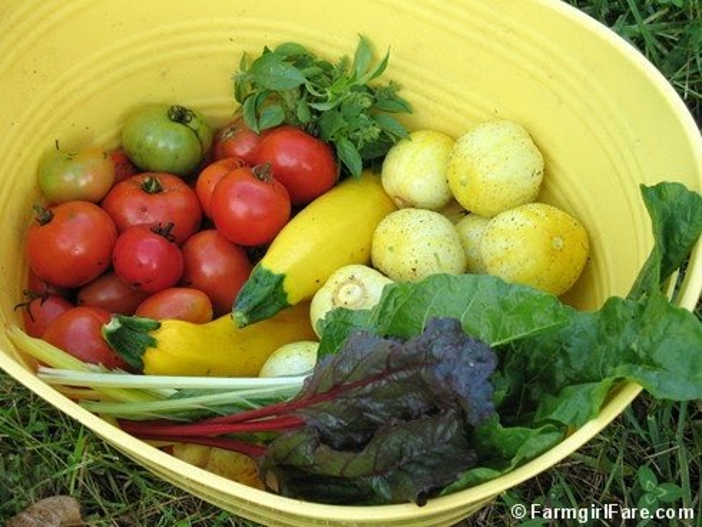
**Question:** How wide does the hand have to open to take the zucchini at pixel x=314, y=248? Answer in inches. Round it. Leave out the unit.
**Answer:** 2

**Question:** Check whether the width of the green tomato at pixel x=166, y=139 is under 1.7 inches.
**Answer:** No

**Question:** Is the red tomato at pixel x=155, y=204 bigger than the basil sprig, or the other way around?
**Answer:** basil sprig

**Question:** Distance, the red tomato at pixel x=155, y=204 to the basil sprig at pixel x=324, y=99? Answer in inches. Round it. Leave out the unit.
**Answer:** 6

